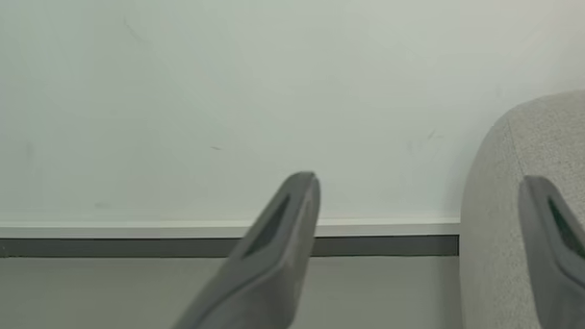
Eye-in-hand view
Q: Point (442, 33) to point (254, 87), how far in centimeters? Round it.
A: The vector from point (442, 33) to point (254, 87) has a length of 26 centimetres.
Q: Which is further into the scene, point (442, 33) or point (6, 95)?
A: Comparing point (442, 33) with point (6, 95), the object at greater depth is point (6, 95).
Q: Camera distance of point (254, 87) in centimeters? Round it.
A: The distance between the lens and point (254, 87) is 71 centimetres.
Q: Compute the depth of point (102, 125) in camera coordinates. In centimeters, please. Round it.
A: The z-distance from the camera to point (102, 125) is 79 centimetres.
